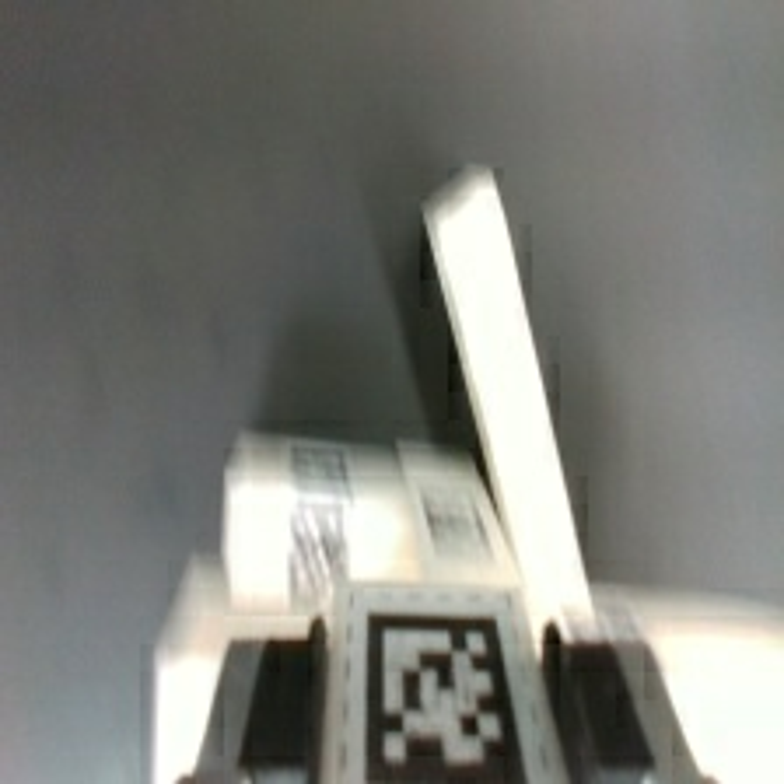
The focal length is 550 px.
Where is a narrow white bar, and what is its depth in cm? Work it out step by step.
Pixel: (467, 225)
Edges: (477, 412), (545, 395)
Size in the image = sqrt((545 - 477)^2 + (412 - 395)^2) = 70 px
True size ≈ 2.3 cm
Depth = focal length * true size / size in the image = 550 * 2.3 / 70 = 18.1 cm
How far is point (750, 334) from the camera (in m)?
0.221
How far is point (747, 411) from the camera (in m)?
0.226
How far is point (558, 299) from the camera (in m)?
0.211
